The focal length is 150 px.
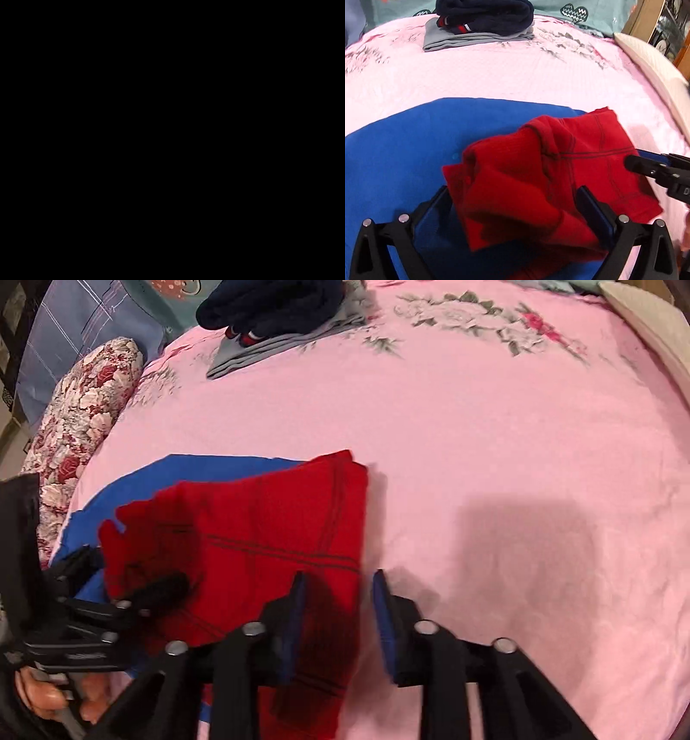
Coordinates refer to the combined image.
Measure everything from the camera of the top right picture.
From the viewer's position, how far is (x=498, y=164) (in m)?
0.089

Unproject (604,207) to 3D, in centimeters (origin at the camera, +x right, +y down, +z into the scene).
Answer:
(5.4, 4.1, 7.7)

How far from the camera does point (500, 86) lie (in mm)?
196

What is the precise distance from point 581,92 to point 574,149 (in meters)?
0.147

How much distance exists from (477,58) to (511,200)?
0.238 meters

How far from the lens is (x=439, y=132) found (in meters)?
0.122

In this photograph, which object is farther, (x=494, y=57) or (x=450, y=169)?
(x=494, y=57)

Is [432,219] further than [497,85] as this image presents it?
No

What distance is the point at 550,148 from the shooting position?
0.362ft

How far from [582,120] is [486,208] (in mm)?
119

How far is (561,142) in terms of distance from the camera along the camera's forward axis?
119 millimetres

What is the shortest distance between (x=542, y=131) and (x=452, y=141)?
7.4 centimetres

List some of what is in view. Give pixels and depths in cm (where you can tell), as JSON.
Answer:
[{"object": "red pants", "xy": [538, 179]}, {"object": "blue garment", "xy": [389, 164], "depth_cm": 9.5}, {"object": "white pillow", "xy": [662, 84]}]

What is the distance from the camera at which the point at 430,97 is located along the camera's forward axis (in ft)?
0.545

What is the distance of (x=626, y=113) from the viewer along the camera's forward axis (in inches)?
9.18

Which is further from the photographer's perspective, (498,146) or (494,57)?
(494,57)

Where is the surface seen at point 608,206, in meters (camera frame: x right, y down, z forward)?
(0.058, 0.041, 0.076)

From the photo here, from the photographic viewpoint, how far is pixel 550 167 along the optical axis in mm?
111
